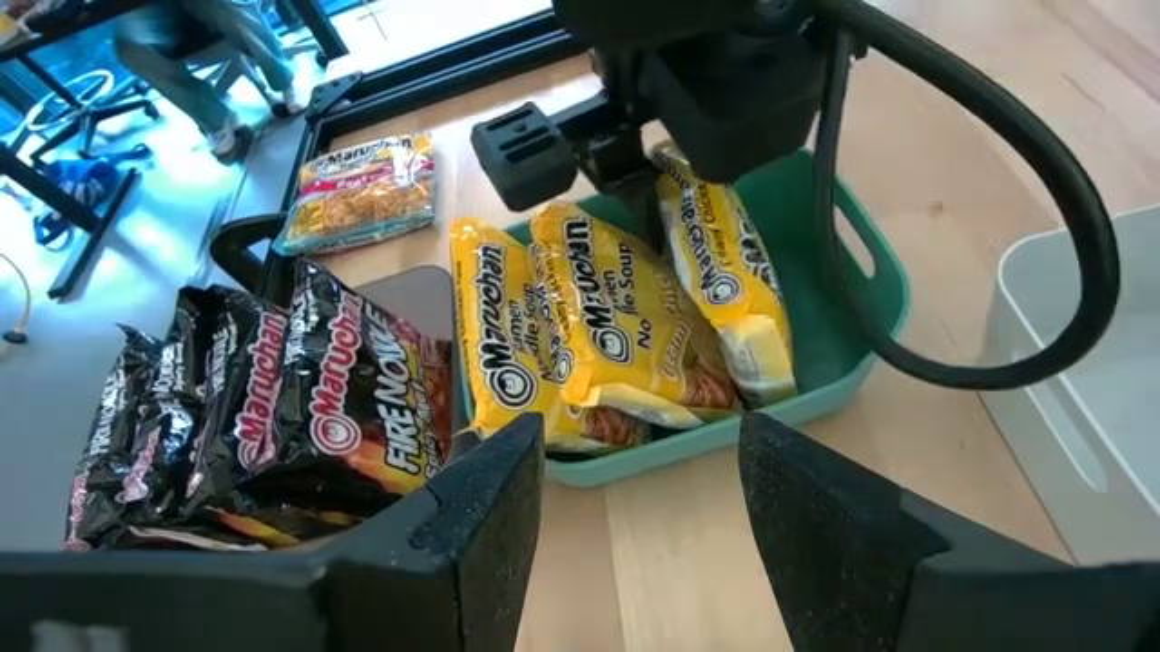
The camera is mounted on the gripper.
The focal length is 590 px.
What's the spatial distance between the teal tray at (831,350) and the yellow chicken-flavour Maruchan packet at (722,265)?
a: 11.3 cm b: 17.9 cm
a
I'm curious how wide the yellow chicken-flavour Maruchan packet at (722,265) is.
a: 1.8 cm b: 3.7 cm
b
Length of the yellow chicken-flavour Maruchan packet at (722,265) (longest side)?
a: 6.5 cm b: 12.9 cm c: 25.7 cm
b
Need the farther of the teal tray and the yellow chicken-flavour Maruchan packet at (722,265) from the camera.
a: the teal tray b: the yellow chicken-flavour Maruchan packet
a
